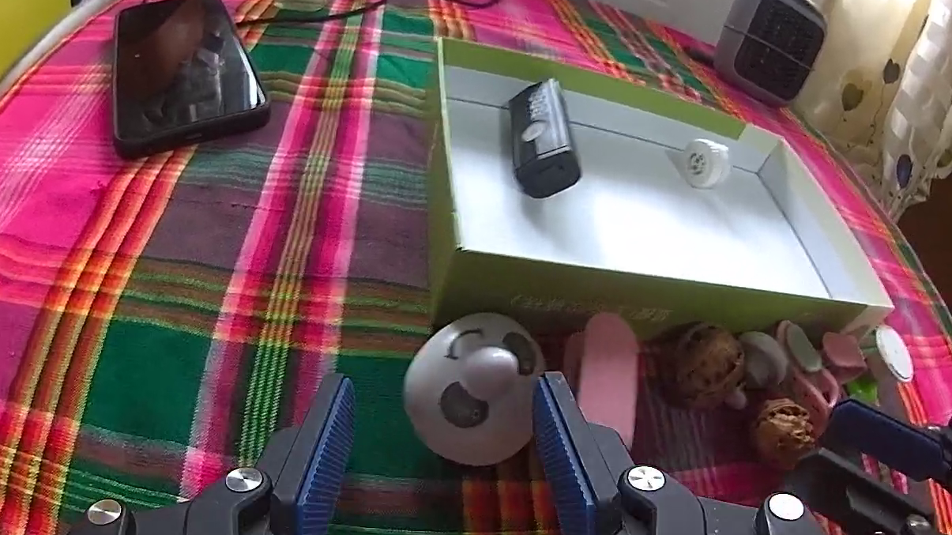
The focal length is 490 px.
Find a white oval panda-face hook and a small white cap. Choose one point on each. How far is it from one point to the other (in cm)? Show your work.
White oval panda-face hook: pixel (471, 378), depth ≈ 12.2 cm
Small white cap: pixel (708, 164), depth ≈ 23.6 cm
Offset in the image plane ≈ 16.2 cm
Depth offset = 23.6 - 12.2 = 11.4 cm
Total distance = √(offset in the image plane² + depth offset²) = √(16.2² + 11.4²) = 19.8 cm
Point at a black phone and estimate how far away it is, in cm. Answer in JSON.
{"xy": [186, 82], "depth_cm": 20.2}
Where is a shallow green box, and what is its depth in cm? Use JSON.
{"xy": [747, 254], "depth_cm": 22.3}
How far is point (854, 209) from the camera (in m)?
0.323
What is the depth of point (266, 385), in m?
0.130
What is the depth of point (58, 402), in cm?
10.7
